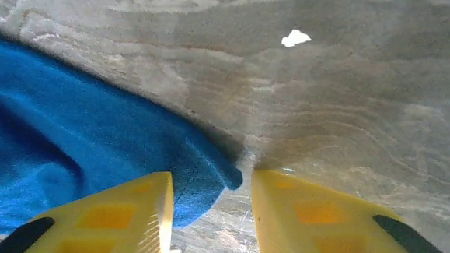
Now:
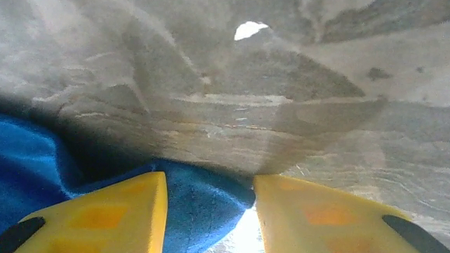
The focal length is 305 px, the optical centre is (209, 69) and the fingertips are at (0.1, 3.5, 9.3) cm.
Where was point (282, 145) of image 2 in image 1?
[224, 71]
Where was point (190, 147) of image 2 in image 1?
[138, 78]
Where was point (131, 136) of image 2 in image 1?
[84, 65]
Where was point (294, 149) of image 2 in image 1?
[239, 77]
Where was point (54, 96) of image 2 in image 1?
[10, 14]
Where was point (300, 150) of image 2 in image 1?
[244, 79]
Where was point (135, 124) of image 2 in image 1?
[84, 48]
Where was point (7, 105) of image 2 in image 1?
out of view
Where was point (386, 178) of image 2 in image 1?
[348, 123]
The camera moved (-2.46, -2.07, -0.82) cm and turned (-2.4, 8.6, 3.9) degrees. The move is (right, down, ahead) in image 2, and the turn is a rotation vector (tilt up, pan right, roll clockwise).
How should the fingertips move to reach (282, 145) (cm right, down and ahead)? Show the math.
Match in image 1: (224, 71)
Lens distortion: small
Without the rotation = (224, 71) rotated by (2.4, -8.6, -3.9) degrees = (178, 59)
Parallax in x = 178 - 282 = -104 px
Pixels from centre = 178 - 209 = -31 px
Depth = (focal length * move right - pixels from centre * move ahead) / parallax = (305 * (-2.46) - (-31) * (-0.82)) / (-104) = (-750.3 - 25.42) / (-104) = -775.72 / (-104) = 7.5 cm
Right of the camera = (x - centre x) * depth / focal length = (282 - 209) * 7.5 / 305 = 1.8 cm
Down from the camera = (y - centre y) * depth / focal length = (145 - 69) * 7.5 / 305 = 1.9 cm
Offset = (right, down, depth) - fingertips = (1.8, 1.9, 7.5) - (0.1, 3.5, 9.3) = (1.7, -1.6, -1.8) cm
If I closed now, would that point be between the fingertips? no
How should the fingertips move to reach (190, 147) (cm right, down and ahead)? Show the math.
Match in image 1: (138, 78)
Lens distortion: small
Without the rotation = (138, 78) rotated by (2.4, -8.6, -3.9) degrees = (88, 72)
Parallax in x = 88 - 190 = -102 px
Pixels from centre = 88 - 209 = -121 px
Depth = (focal length * move right - pixels from centre * move ahead) / parallax = (305 * (-2.46) - (-121) * (-0.82)) / (-102) = (-750.3 - 99.22) / (-102) = -849.52 / (-102) = 8.3 cm
Right of the camera = (x - centre x) * depth / focal length = (190 - 209) * 8.3 / 305 = -0.5 cm
Down from the camera = (y - centre y) * depth / focal length = (147 - 69) * 8.3 / 305 = 2.1 cm
Offset = (right, down, depth) - fingertips = (-0.5, 2.1, 8.3) - (0.1, 3.5, 9.3) = (-0.6, -1.4, -1.0) cm
If I closed now, would that point be between the fingertips? maybe
